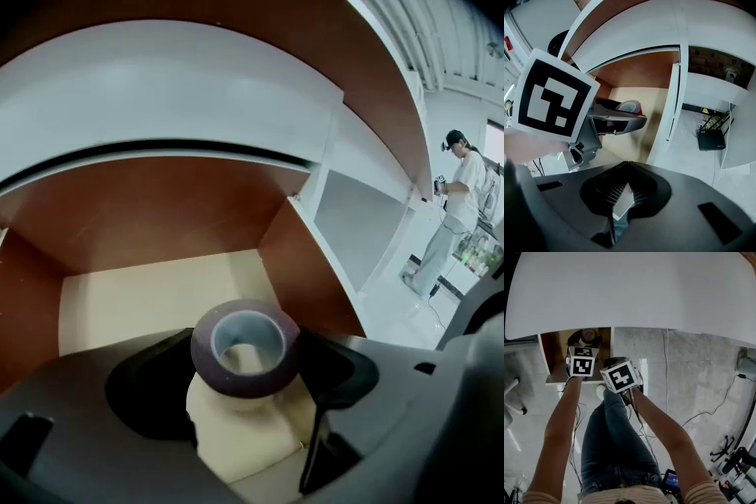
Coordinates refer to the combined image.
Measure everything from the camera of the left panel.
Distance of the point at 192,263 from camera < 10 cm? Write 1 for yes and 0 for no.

0

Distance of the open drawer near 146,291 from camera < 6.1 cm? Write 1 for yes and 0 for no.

0

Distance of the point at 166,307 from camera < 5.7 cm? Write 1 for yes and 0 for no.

0

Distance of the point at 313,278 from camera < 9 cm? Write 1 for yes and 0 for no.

0

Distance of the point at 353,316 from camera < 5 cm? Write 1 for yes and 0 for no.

0

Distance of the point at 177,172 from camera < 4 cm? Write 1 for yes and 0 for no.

0

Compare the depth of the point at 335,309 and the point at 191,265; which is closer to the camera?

the point at 335,309

